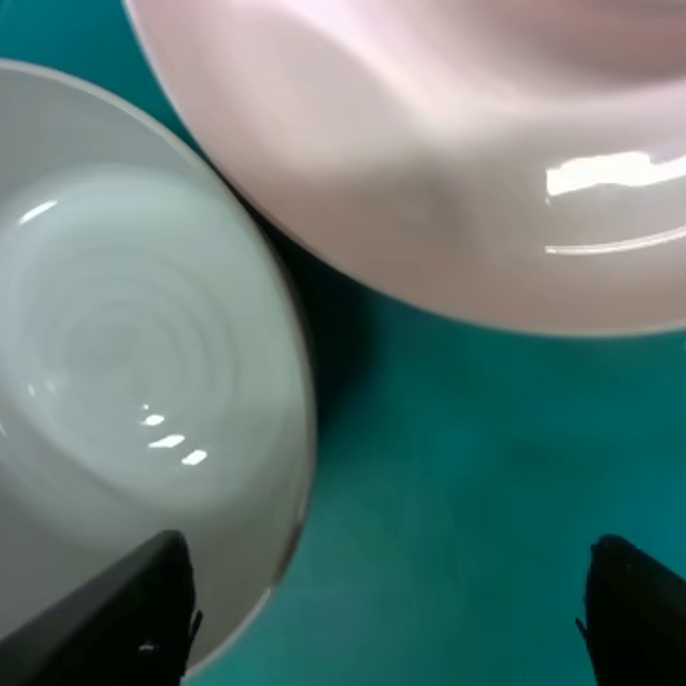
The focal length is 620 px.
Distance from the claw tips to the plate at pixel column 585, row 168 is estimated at 9 cm.
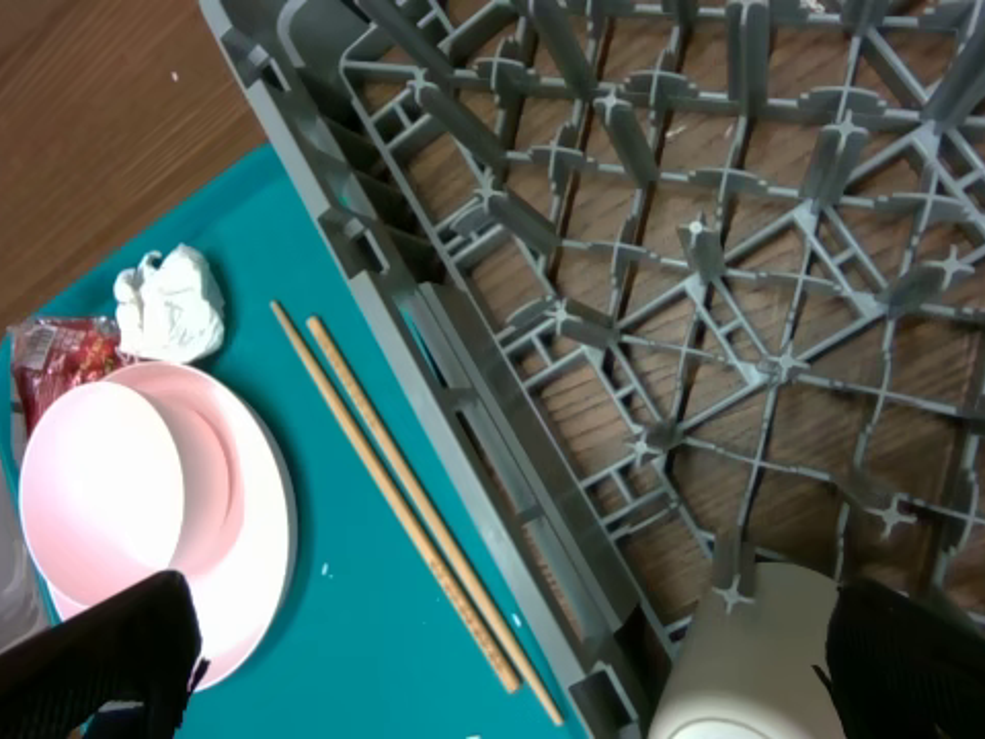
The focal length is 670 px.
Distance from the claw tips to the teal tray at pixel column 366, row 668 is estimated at 29 cm.
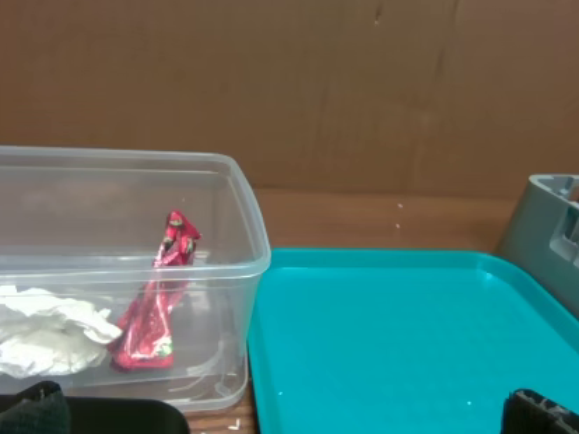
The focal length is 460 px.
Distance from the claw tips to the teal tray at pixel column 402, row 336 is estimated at 31 cm.
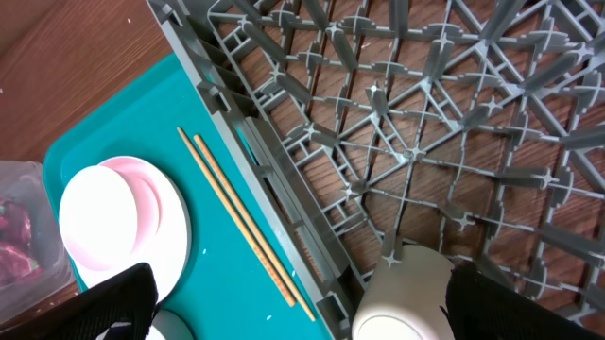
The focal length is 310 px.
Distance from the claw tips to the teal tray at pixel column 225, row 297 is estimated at 29 cm.
